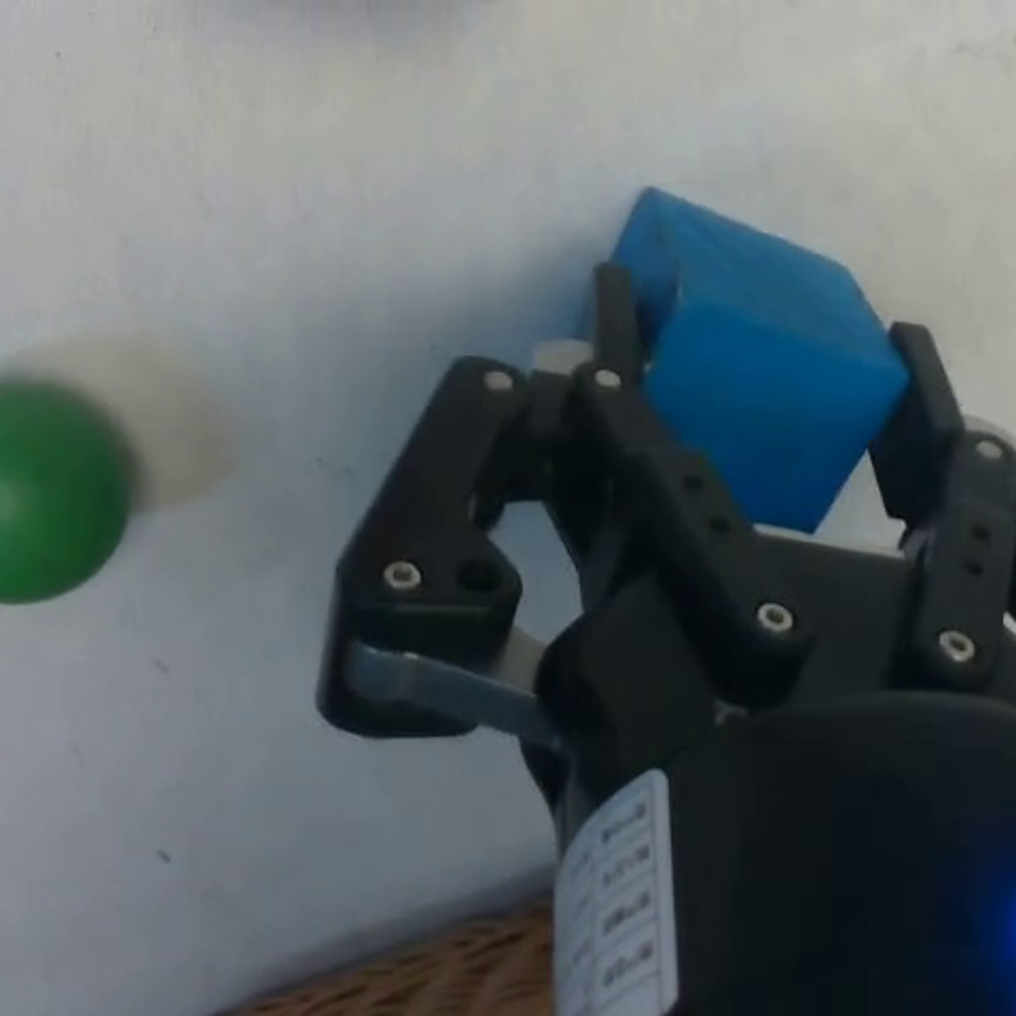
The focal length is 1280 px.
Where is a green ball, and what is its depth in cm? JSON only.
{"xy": [26, 470], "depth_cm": 24.1}
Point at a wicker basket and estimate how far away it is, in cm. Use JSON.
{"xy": [481, 968], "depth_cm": 37.2}
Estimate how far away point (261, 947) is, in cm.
38.5
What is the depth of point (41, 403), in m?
0.25
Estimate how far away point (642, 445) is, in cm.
16.6
